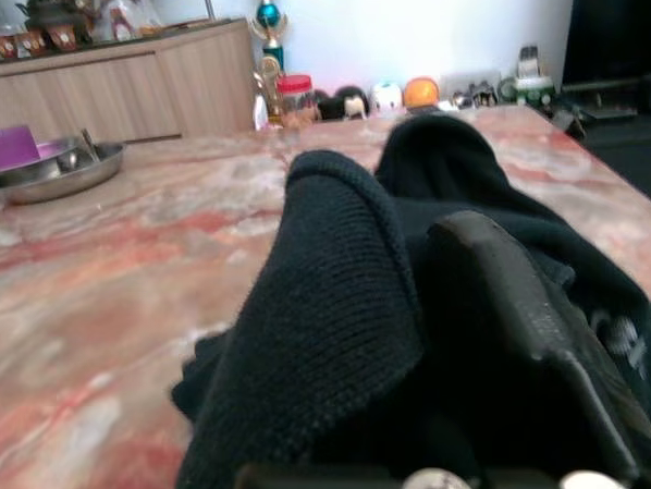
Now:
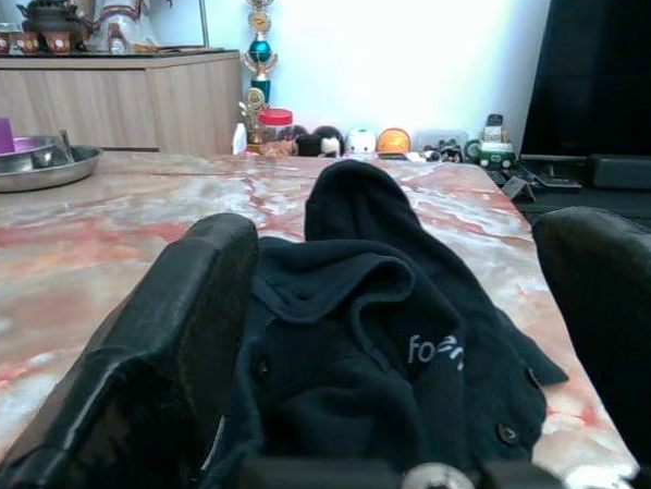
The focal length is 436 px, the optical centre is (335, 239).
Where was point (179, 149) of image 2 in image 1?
[201, 132]
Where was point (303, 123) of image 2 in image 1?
[322, 86]
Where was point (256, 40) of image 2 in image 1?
[262, 4]
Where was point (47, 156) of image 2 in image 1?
[72, 158]
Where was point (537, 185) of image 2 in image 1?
[585, 119]
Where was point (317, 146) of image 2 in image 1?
[340, 109]
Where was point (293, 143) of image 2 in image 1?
[315, 109]
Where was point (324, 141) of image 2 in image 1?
[347, 102]
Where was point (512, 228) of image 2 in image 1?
[582, 170]
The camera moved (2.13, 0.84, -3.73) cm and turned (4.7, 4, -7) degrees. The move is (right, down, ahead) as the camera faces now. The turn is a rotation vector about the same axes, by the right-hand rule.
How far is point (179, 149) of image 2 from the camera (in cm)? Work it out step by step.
Match in image 1: (201, 132)
Lens distortion: small
Corrected for the turn = (201, 132) rotated by (-4.7, -4, 7) degrees = (182, 150)
Disparity in x = 182 - 179 = 3 px, too small to triangulate
Depth by eye ≈ 99.0 cm
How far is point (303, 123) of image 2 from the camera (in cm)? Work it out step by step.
Match in image 1: (322, 86)
Lens distortion: small
Corrected for the turn = (322, 86) rotated by (-4.7, -4, 7) degrees = (308, 122)
Disparity in x = 308 - 303 = 5 px, too small to triangulate
Depth by eye ≈ 151.5 cm
